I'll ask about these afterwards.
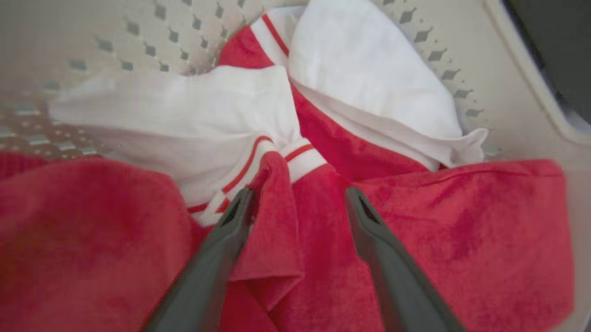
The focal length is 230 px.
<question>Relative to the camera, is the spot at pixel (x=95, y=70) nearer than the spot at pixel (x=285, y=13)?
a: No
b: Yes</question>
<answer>b</answer>
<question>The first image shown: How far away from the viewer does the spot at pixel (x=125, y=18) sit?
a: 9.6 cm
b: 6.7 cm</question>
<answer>a</answer>
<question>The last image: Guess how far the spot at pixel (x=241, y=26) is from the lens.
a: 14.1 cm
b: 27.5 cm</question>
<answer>a</answer>
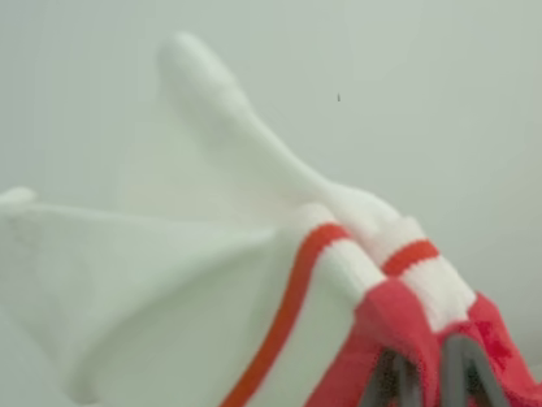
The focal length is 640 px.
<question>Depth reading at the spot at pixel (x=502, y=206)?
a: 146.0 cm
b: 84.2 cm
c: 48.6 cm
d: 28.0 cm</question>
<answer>b</answer>
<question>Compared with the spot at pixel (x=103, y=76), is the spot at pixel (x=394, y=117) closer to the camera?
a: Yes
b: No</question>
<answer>b</answer>
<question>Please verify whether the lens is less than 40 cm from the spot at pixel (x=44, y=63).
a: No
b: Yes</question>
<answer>a</answer>
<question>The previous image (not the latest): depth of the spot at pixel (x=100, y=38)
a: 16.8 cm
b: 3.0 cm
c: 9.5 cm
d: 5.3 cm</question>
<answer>c</answer>
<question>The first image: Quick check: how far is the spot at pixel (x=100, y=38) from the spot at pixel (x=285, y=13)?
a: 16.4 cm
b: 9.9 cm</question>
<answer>b</answer>
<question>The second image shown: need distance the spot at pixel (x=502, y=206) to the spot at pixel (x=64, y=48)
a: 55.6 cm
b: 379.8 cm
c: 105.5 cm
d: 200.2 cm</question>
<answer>a</answer>
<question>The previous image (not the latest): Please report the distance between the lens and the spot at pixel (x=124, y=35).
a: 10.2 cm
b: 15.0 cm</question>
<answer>a</answer>
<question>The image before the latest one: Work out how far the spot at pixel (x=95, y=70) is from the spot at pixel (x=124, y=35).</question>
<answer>2.3 cm</answer>
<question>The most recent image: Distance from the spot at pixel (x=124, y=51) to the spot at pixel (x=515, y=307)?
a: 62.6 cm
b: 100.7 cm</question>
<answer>a</answer>
